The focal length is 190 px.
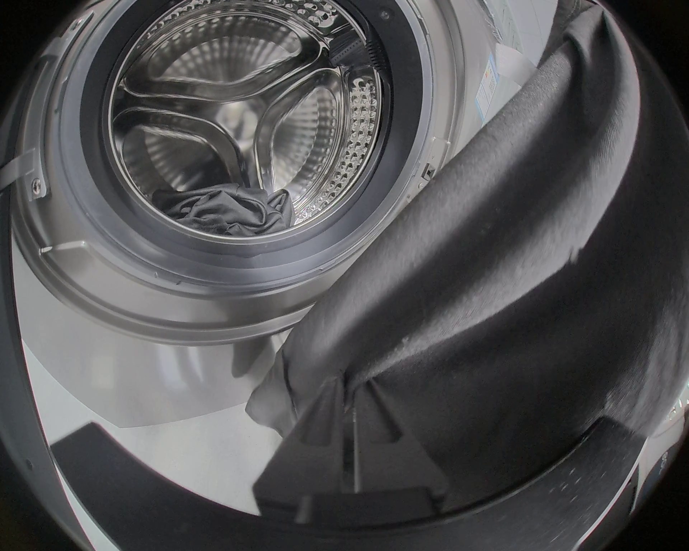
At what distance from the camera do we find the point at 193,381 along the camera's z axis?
7.06 inches

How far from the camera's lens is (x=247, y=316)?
19.0cm

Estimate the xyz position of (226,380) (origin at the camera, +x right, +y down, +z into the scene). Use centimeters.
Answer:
(-17.1, 15.5, 22.0)

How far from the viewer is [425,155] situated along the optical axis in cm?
19.9

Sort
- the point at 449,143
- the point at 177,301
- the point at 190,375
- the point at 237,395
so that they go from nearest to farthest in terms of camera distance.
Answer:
the point at 177,301
the point at 190,375
the point at 449,143
the point at 237,395

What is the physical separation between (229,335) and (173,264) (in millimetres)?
102

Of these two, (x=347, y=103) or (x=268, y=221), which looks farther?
(x=347, y=103)

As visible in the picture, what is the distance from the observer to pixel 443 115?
17.4 centimetres

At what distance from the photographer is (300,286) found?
20.8 cm

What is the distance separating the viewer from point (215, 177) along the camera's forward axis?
301 millimetres

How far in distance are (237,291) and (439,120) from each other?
1.009ft

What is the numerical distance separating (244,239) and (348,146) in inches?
13.54

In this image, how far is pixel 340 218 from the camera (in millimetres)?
243

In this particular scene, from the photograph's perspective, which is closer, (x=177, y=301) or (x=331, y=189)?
(x=177, y=301)

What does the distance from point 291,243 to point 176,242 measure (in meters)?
0.132

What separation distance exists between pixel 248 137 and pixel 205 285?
31.7cm

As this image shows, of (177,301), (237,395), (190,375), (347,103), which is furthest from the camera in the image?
(347,103)

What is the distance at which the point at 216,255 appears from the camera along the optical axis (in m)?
0.169

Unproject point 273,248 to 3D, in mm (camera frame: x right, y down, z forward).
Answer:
(-90, -33, 223)

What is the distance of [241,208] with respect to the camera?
23.1 centimetres

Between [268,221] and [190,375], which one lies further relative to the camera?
[268,221]

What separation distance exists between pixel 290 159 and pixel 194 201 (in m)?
0.245

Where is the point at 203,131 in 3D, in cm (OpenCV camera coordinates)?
(-25.4, -25.8, 23.0)
